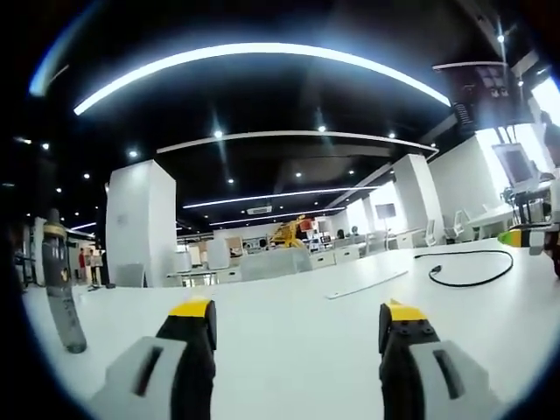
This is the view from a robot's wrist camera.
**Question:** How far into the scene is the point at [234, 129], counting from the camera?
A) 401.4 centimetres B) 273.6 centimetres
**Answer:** B)

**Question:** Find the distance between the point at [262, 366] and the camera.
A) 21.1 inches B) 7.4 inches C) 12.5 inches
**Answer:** B)

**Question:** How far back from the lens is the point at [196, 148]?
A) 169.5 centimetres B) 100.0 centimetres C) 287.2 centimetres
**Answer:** C)

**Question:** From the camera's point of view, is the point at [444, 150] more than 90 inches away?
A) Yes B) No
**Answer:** A)

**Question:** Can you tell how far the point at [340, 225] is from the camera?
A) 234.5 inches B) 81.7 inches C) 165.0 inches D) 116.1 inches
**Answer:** A)

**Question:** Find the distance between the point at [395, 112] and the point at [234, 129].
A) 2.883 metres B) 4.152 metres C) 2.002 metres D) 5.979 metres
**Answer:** A)

